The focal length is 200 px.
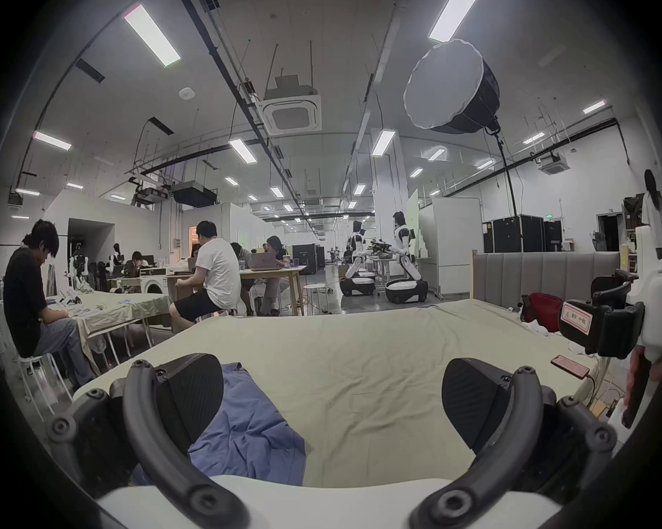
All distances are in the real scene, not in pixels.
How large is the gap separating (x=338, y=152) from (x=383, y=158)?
1875 millimetres

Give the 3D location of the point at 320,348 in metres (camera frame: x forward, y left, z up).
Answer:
(0.814, 0.047, -0.357)

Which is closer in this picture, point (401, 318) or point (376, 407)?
point (376, 407)

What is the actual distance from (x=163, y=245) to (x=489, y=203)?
40.532 feet

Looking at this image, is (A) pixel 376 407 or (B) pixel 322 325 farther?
(B) pixel 322 325

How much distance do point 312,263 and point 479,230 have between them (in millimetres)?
6108

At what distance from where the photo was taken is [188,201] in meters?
5.754

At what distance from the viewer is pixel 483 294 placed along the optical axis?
1156mm

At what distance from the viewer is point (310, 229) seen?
8.305 metres

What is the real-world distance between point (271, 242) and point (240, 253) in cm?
46.7

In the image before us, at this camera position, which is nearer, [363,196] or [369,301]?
[369,301]

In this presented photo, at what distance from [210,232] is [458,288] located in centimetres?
371.9

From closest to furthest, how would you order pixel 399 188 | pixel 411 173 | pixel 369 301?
pixel 369 301 → pixel 399 188 → pixel 411 173

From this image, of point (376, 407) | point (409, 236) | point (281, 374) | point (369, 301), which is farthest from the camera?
point (369, 301)

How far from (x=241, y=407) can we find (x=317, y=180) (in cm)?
878.0

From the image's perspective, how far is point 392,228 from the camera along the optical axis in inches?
236.41

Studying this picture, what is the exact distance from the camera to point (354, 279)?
158.18 inches

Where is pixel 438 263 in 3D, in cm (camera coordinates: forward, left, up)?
(313.6, -183.1, 1.5)

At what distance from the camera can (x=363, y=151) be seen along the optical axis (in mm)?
6540

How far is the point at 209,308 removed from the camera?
1534 mm

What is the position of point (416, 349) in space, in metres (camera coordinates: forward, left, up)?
(0.709, -0.337, -0.339)

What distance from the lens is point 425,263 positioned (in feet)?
12.236

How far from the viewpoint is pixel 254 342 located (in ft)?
2.853
